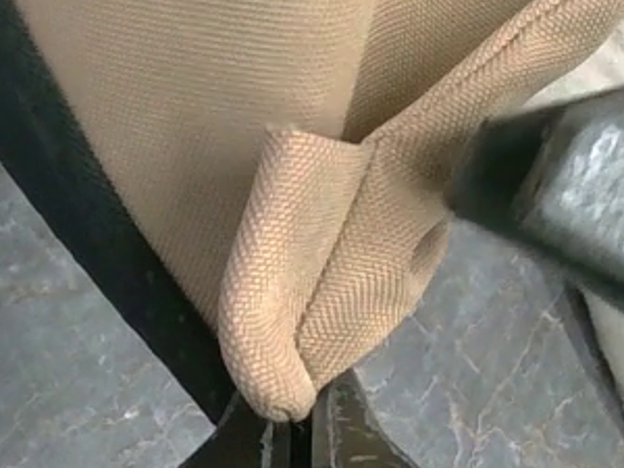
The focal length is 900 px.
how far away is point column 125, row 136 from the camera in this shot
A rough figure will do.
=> Estimated at 14 cm.
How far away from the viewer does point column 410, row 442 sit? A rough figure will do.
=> Depth: 43 cm.
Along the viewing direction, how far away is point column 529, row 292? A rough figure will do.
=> That's 56 cm.
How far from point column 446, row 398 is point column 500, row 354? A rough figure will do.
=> Approximately 7 cm.
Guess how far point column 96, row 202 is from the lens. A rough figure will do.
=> Its depth is about 15 cm.
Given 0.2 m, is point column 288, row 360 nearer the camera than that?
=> yes
